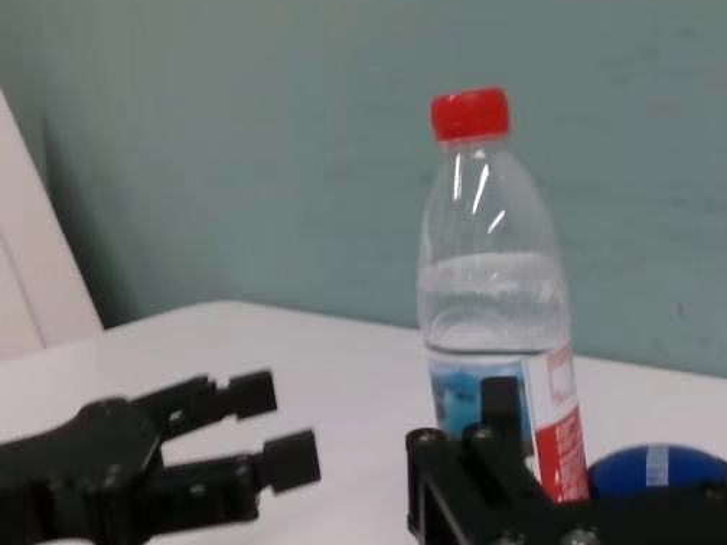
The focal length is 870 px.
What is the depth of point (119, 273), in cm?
122.2
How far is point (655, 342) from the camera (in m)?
0.662
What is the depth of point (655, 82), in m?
0.610
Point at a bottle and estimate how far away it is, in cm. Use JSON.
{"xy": [492, 289], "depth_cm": 34.2}
